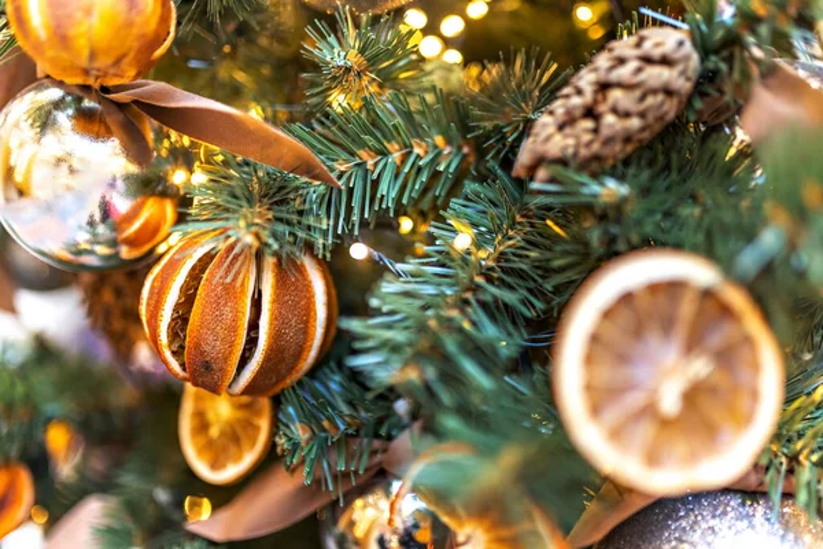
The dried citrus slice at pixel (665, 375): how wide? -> 61 mm
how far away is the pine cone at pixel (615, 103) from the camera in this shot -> 299 mm
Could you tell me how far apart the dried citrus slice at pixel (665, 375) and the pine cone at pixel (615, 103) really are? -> 80 mm
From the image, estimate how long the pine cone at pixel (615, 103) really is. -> 64 mm
